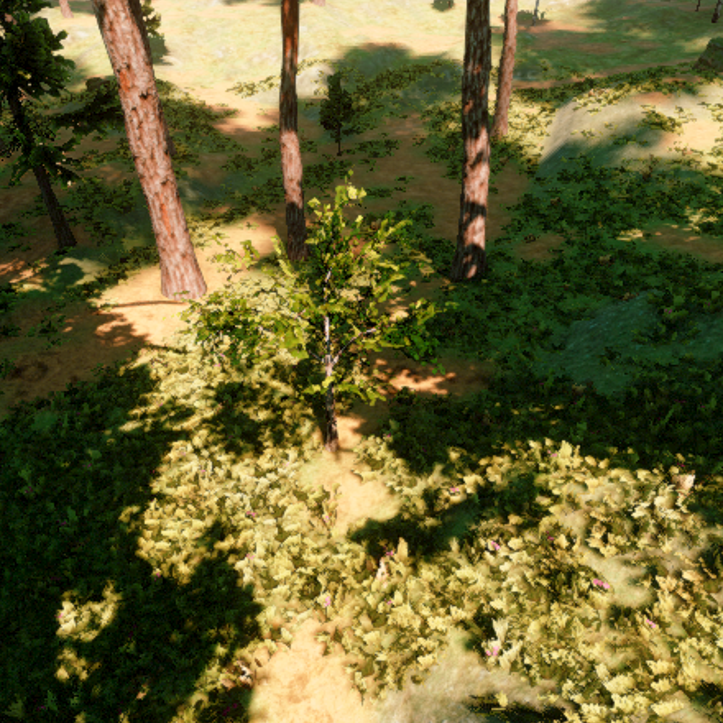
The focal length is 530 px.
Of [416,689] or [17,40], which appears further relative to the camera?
[17,40]

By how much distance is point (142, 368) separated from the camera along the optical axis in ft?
45.0

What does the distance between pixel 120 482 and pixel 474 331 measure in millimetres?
9197

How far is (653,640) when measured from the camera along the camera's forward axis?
21.5ft

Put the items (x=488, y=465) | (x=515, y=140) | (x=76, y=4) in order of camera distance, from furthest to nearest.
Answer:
(x=76, y=4), (x=515, y=140), (x=488, y=465)

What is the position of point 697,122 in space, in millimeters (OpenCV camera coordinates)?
(13419, -9524, 21127)

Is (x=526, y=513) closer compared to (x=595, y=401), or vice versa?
(x=526, y=513)

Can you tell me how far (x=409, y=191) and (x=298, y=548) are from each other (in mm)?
17522

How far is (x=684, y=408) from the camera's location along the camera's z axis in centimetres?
975

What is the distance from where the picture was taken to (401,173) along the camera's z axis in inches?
965

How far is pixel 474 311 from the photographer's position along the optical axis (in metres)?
14.7

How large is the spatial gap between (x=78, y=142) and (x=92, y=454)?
9459mm

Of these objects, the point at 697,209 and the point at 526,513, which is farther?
the point at 697,209

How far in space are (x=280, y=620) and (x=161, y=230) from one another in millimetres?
11347

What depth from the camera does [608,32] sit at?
38.3 metres

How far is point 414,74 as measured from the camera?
3319 centimetres

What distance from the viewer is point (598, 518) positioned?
7.78 m

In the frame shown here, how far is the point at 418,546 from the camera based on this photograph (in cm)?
863

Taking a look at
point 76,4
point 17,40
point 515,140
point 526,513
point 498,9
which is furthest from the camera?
point 76,4

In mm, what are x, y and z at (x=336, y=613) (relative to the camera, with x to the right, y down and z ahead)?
(-399, 3989, 8230)

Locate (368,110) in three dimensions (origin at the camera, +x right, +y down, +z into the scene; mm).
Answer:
(446, -14681, 31150)

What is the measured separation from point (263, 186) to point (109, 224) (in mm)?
6785

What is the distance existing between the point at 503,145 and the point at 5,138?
2404 centimetres
